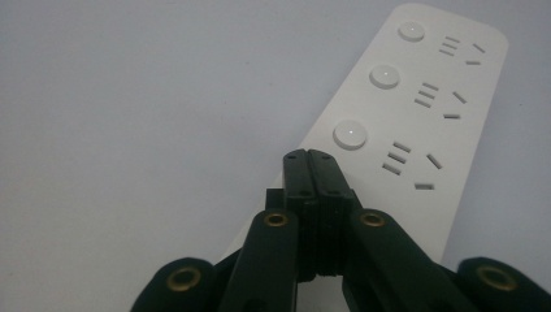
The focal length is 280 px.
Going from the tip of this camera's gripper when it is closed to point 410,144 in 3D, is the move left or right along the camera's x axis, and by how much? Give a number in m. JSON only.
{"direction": "right", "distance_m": 0.051}

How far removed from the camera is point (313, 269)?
0.076m

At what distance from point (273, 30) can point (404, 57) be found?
0.104 metres

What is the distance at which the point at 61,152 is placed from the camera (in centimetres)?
16.0

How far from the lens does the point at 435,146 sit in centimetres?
12.5

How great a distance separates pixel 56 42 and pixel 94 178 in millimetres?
131

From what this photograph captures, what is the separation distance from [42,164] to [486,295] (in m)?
0.199

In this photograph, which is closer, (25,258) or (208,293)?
(208,293)

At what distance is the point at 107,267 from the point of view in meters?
0.128

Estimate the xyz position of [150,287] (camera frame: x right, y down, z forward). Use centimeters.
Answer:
(-2.4, 2.5, 5.3)

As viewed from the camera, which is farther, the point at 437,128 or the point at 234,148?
the point at 234,148

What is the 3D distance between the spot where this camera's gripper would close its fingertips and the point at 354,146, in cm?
2.9

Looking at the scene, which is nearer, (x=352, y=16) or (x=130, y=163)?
(x=130, y=163)

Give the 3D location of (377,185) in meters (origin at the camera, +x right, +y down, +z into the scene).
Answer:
(0.042, 0.012, 0.115)

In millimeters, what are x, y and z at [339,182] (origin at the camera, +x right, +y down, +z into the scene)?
(18, 8, 80)

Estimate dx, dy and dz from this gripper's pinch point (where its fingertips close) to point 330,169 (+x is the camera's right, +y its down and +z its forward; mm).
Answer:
(8, -2, -25)

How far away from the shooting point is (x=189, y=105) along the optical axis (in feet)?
0.583

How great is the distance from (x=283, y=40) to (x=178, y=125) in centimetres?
10.2

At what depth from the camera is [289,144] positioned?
0.534 ft

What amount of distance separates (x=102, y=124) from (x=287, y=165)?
0.137 metres

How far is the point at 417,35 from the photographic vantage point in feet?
0.529

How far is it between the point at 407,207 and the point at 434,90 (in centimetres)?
6.8

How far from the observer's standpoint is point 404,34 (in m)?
0.162

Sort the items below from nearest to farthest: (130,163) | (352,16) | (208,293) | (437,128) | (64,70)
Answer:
(208,293)
(437,128)
(130,163)
(64,70)
(352,16)

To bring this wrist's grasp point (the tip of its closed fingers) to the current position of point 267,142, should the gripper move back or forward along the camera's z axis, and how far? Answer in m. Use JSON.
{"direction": "forward", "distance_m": 0.051}

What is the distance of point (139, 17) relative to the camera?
22.6 cm

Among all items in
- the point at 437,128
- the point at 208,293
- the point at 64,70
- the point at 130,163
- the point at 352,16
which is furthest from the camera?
the point at 352,16
